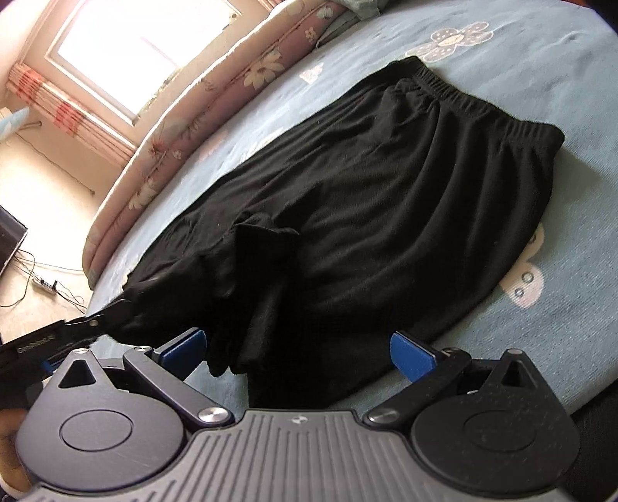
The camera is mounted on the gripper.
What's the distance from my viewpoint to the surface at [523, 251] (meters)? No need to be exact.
From the viewpoint of this photo, the surface at [523, 251] is 0.14m away.

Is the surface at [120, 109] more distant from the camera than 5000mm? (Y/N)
N.

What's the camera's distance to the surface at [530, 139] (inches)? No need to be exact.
The z-distance from the camera to the surface at [530, 139] is 6in.

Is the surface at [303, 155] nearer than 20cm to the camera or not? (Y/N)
N.

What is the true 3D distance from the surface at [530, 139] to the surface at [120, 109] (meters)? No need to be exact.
The surface at [530, 139] and the surface at [120, 109] are 3.03m apart.

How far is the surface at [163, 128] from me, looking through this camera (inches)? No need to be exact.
Along the camera's viewing axis, the surface at [163, 128] is 36in out.

